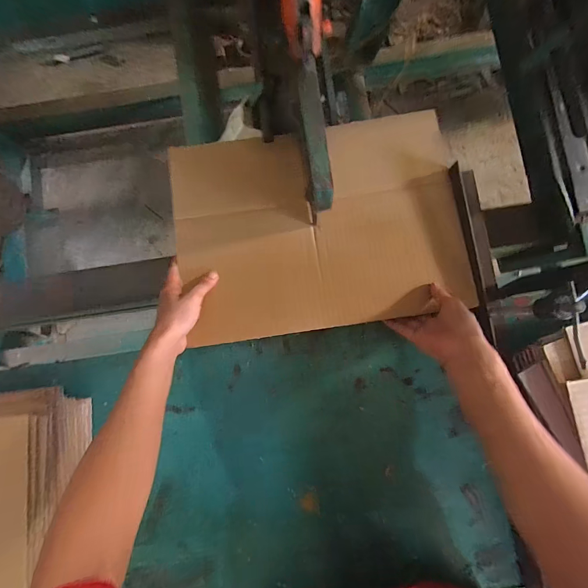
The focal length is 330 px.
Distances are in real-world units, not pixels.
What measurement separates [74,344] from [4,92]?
101.6 centimetres

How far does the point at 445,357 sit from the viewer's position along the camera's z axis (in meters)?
0.406

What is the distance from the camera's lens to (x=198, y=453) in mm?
515

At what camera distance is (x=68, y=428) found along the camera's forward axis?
0.474 metres

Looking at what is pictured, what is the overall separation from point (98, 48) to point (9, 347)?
129.6 centimetres

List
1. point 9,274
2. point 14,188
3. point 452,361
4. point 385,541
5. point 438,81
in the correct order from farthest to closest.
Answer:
point 438,81
point 9,274
point 14,188
point 385,541
point 452,361

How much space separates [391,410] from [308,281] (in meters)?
0.237

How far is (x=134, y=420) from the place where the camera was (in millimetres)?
349

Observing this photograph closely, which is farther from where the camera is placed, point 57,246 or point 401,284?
point 57,246

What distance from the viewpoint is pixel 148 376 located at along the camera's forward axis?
0.378 meters

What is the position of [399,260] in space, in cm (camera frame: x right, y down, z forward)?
(15.9, -5.1, 49.5)

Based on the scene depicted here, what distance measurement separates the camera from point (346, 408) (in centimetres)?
50.3

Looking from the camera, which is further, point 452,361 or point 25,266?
point 25,266

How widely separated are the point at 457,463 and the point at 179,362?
44.8 cm

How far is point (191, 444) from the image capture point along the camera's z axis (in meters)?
0.514

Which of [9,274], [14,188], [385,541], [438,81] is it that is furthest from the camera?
[438,81]

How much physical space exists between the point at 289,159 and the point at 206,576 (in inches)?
25.47

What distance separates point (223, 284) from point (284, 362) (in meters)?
0.156

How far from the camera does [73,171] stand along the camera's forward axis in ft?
4.544

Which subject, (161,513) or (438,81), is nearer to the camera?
(161,513)

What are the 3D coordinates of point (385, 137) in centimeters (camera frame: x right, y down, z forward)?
(14.5, -25.0, 52.1)

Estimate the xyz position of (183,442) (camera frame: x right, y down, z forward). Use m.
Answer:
(-0.175, 0.234, 0.514)

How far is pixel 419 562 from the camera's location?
0.482 meters
